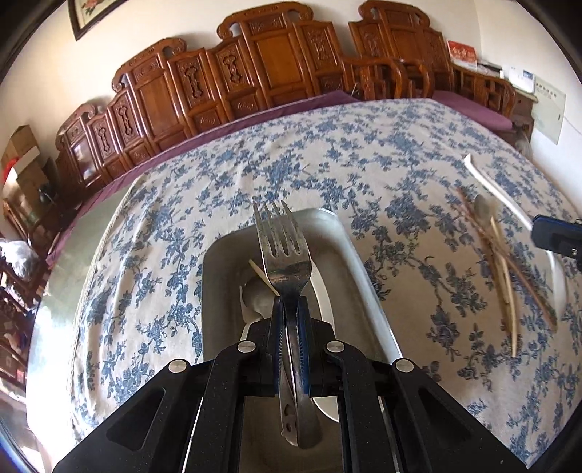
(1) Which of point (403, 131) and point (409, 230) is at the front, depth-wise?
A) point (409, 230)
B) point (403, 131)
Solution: A
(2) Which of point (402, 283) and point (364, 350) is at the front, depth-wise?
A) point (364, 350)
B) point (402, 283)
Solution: A
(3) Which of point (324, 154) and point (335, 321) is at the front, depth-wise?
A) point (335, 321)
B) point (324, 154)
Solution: A
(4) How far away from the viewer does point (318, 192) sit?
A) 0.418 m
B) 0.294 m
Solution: B
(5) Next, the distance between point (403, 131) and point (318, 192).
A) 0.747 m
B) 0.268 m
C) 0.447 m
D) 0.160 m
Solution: B
